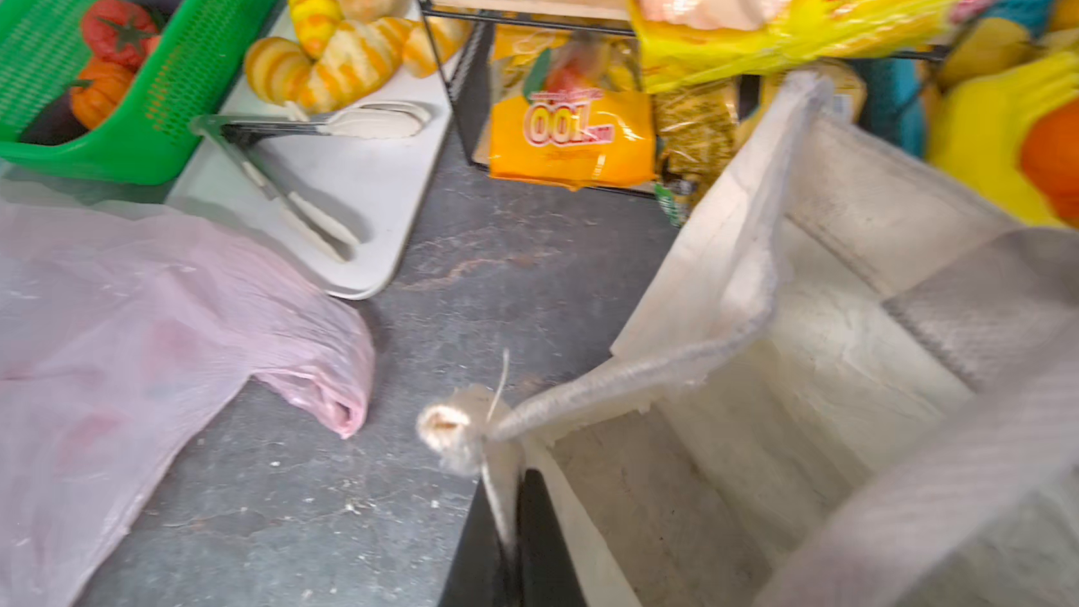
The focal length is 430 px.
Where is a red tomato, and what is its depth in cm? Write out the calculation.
Pixel: (115, 25)
Endpoints: (107, 61), (127, 1)
Apparent size = sqrt((127 - 107)^2 + (61 - 1)^2) = 63 px
Physical size ≈ 6.9 cm
Distance = focal length * physical size / apparent size = 430 * 6.9 / 63 = 47.1 cm
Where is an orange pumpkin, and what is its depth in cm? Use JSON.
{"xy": [103, 84], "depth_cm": 46.4}
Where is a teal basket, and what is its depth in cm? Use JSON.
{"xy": [26, 54], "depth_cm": 49.6}
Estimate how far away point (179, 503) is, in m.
0.334
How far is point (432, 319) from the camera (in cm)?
36.8
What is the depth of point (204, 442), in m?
0.352
